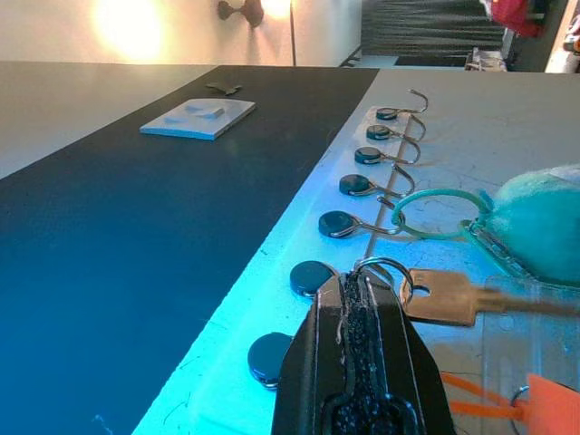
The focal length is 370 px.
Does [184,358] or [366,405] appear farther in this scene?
[184,358]

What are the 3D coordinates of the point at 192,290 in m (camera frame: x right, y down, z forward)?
(-0.050, 0.037, 0.184)

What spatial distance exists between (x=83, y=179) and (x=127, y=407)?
0.214 meters

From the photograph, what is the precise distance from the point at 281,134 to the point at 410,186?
0.143m

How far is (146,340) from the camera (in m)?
0.161

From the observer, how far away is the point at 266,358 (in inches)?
5.54

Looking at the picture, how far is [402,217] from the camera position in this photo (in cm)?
20.3

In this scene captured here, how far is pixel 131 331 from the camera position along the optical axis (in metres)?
0.166

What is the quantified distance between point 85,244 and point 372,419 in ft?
0.694

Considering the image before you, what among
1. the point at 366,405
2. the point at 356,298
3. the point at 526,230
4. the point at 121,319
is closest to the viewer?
the point at 366,405

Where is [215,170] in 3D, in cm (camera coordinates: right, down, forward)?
(-6.1, -3.6, 28.9)

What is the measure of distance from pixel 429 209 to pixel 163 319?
158 mm

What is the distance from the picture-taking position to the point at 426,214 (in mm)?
215

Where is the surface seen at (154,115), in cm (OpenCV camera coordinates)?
(-15.3, -11.2, 40.7)

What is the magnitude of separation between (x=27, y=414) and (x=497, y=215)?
8.01 inches

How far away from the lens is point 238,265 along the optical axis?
19.6 centimetres

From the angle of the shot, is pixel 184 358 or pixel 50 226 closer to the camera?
pixel 184 358

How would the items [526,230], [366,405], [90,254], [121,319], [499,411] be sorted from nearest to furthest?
[366,405] < [499,411] < [526,230] < [121,319] < [90,254]

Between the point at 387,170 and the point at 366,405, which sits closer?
the point at 366,405

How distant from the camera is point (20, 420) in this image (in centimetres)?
13.7

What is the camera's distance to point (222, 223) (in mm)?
228

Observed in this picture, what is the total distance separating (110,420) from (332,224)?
133mm

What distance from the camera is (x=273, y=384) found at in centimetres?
13.4
